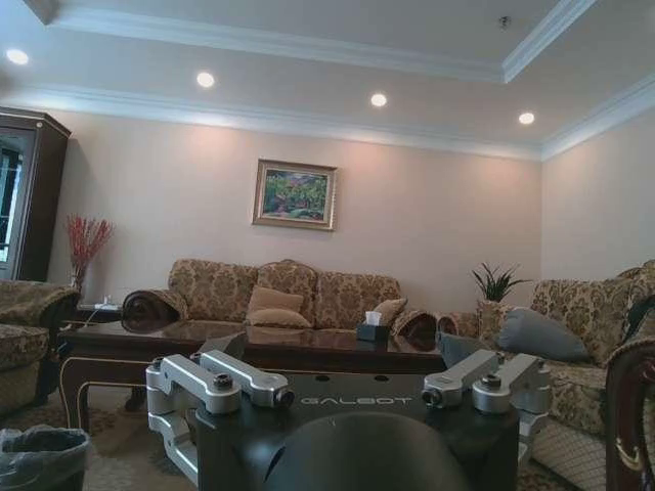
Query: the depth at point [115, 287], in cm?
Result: 361
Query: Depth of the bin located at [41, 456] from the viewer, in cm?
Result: 102
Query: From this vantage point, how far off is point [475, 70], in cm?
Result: 313
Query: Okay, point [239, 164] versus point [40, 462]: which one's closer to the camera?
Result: point [40, 462]
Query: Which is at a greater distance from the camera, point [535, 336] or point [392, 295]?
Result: point [392, 295]
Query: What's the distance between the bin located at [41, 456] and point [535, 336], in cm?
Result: 227
